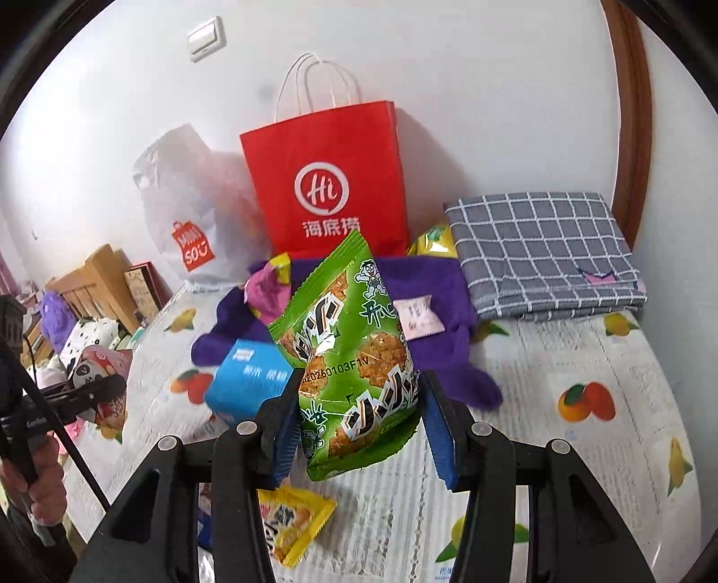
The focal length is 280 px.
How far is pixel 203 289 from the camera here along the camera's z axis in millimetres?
508

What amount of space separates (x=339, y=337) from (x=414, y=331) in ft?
0.792

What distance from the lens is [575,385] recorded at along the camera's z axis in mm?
232

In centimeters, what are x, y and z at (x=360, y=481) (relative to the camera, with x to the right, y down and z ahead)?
(-0.4, 15.5, 20.7)

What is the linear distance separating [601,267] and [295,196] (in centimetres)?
50.4

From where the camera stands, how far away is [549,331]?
0.302 m

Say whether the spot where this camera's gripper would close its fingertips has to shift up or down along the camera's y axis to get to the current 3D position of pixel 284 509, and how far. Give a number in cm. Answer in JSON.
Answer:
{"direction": "down", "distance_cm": 11.2}

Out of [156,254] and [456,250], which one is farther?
[156,254]

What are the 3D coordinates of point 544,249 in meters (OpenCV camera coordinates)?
(0.282, -0.087, 0.363)

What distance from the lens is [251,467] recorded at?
61mm

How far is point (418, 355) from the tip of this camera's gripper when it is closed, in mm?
184

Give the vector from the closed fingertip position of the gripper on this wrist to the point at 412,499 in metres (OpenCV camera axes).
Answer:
(0.038, 0.127, 0.058)

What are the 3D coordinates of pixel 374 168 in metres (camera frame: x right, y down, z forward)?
(0.014, -0.187, 0.346)

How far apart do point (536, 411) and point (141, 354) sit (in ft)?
1.987

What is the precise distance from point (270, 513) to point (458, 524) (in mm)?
146

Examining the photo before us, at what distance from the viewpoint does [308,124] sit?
12.41 inches

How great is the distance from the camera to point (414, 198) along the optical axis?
18.52 inches

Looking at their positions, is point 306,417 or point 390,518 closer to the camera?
point 306,417

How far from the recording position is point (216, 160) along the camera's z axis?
1.290 feet

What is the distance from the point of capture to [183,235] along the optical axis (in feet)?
1.398

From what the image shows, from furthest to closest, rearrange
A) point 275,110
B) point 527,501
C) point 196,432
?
point 275,110 > point 196,432 > point 527,501

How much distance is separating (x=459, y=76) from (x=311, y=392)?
19.17 inches

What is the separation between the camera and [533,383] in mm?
249

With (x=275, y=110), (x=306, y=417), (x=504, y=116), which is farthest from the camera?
(x=275, y=110)

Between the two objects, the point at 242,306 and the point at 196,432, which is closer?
the point at 196,432

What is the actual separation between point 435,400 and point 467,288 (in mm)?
283

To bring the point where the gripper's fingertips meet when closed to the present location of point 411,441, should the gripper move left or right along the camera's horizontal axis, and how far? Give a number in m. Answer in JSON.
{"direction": "right", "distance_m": 0.042}
